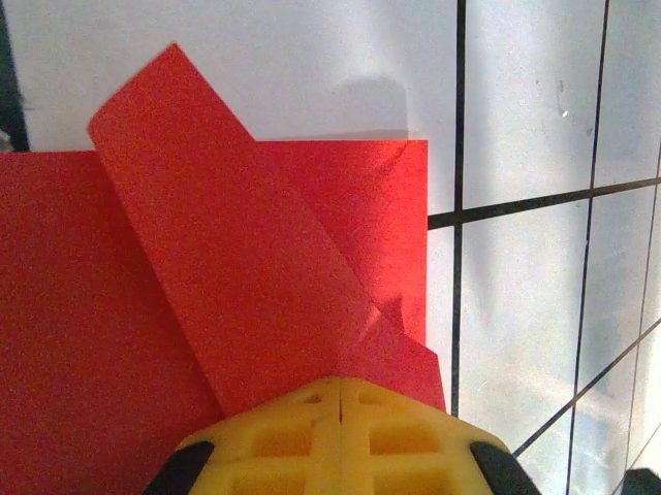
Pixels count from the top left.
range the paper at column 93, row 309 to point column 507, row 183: 4.8 inches
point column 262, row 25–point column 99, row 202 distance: 1.7 inches
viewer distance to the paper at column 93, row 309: 2.4 inches
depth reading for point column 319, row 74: 3.2 inches
